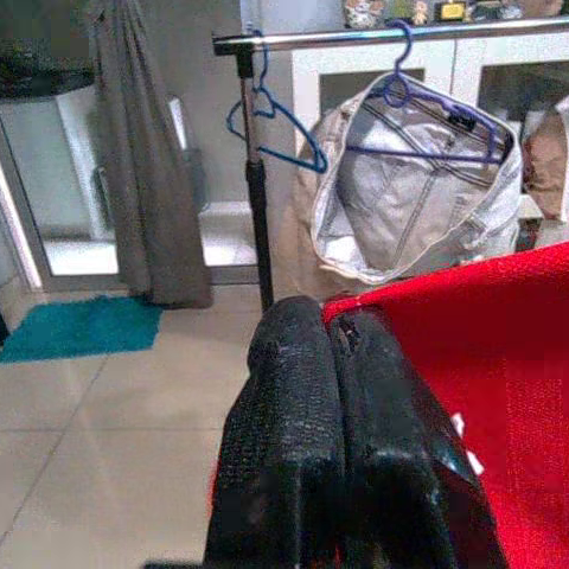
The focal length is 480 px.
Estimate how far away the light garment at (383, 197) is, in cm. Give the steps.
Physical size: about 33.1 cm
Edges: (299, 173), (515, 236)
Apparent size = sqrt((515 - 299)^2 + (236 - 173)^2) = 225 px
Distance = focal length * physical size / apparent size = 480 * 33.1 / 225 = 70.6 cm
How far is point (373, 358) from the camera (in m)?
0.072
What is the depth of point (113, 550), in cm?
89.3
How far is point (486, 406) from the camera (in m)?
0.108
